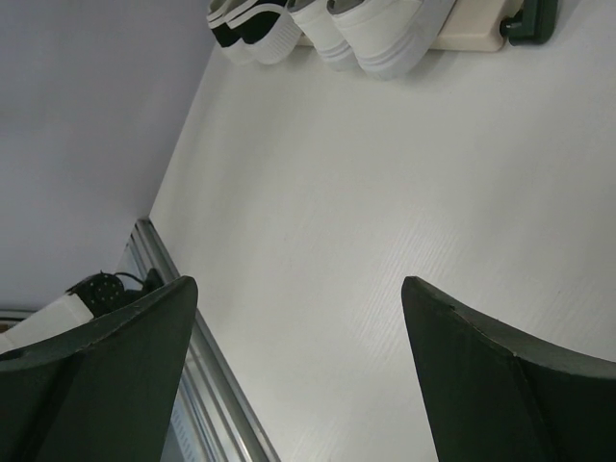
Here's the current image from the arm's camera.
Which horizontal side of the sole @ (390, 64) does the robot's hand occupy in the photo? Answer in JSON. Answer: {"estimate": "left"}
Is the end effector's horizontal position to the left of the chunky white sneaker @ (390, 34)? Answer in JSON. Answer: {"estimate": true}
